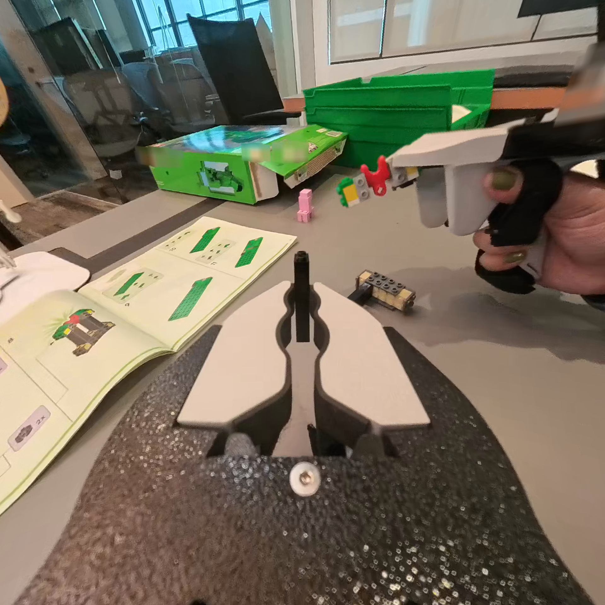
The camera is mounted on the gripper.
The distance from the camera to the spot at pixel (371, 439) is six centimetres.
The range from the camera to the spot at pixel (162, 207) is forty-six centimetres.
Measured point to point, the spot at pixel (231, 44) and the spot at pixel (359, 116) are one hundred nine centimetres apart.
The camera sees the spot at pixel (281, 508) at a depth of five centimetres.
The segment joining the spot at pixel (162, 207) and the spot at pixel (249, 382) has a length of forty-nine centimetres.
From where the picture was taken, the spot at pixel (360, 113) is about forty-five centimetres away.
Comparing how far the spot at pixel (359, 116) and the spot at pixel (231, 44) are from the camera, the nearer is the spot at pixel (359, 116).
